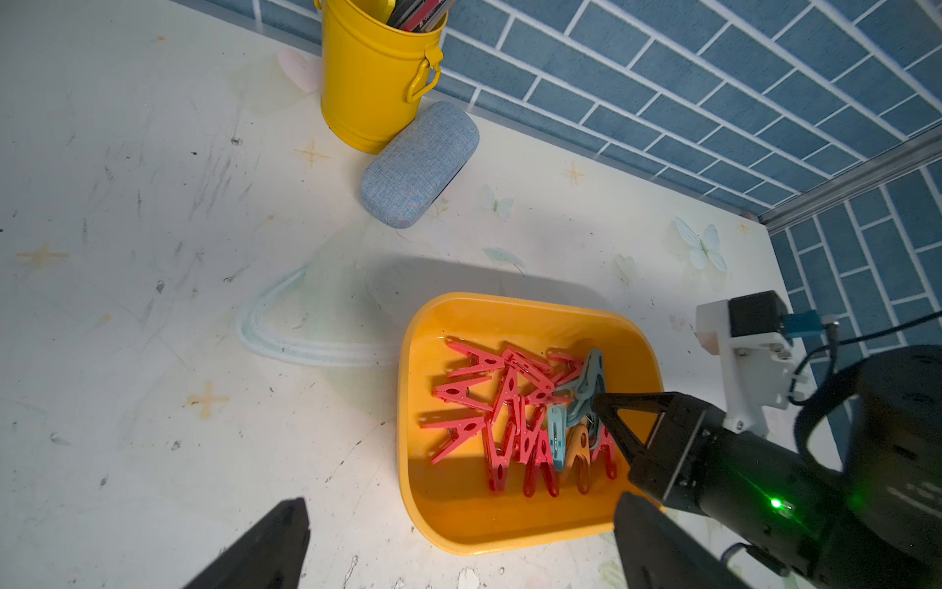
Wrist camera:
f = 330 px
So if I just push forward from here, do I pass within 0.043 meters of the red plastic clothespins at pixel (462,396)?
A) No B) Yes

A

